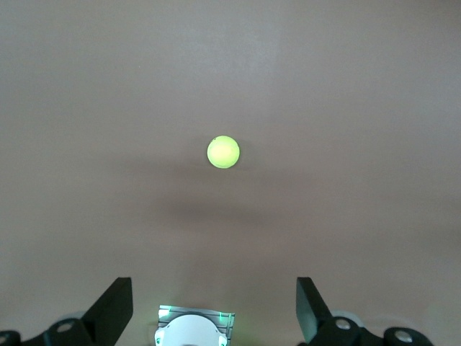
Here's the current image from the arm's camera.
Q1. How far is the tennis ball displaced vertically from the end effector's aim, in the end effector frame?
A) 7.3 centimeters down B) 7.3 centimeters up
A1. B)

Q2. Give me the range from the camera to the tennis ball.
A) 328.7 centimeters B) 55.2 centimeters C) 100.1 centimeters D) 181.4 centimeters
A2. B)

